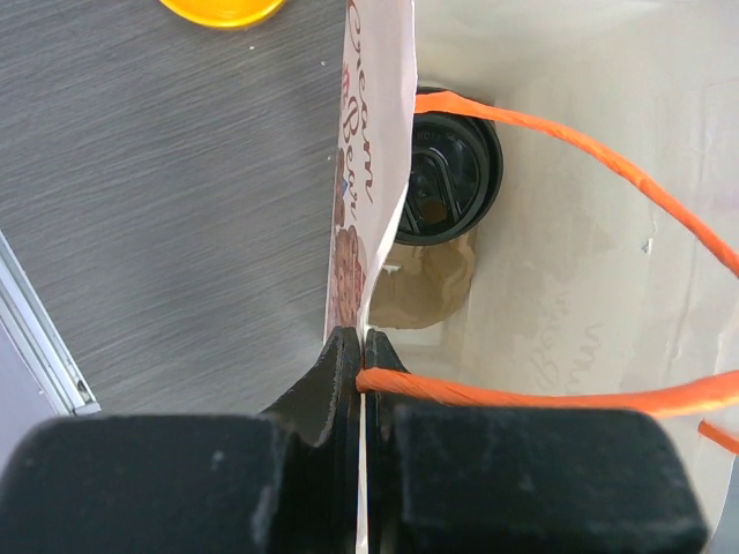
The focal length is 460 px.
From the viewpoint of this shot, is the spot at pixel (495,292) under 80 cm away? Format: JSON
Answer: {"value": true}
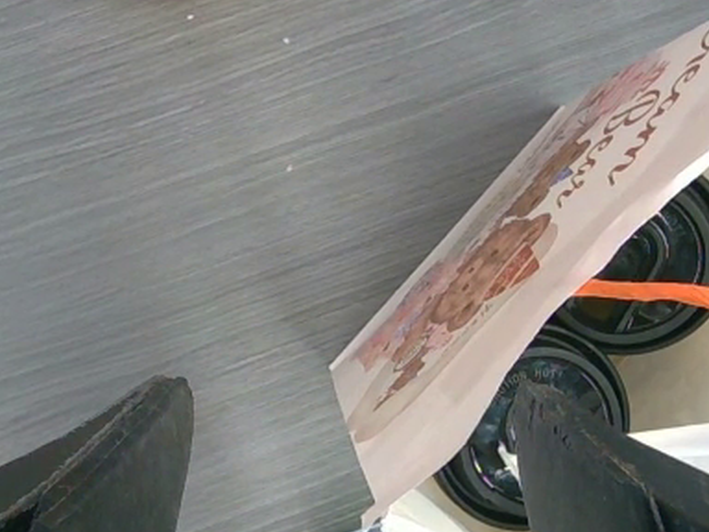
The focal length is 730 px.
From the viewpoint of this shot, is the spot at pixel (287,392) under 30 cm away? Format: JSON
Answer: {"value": false}
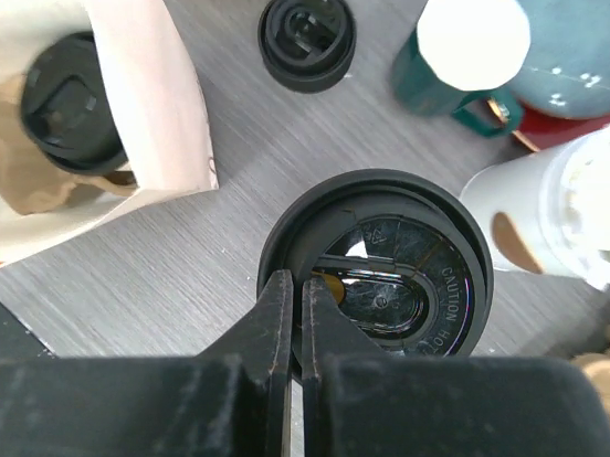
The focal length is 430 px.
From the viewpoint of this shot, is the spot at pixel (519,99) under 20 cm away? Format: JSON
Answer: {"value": false}
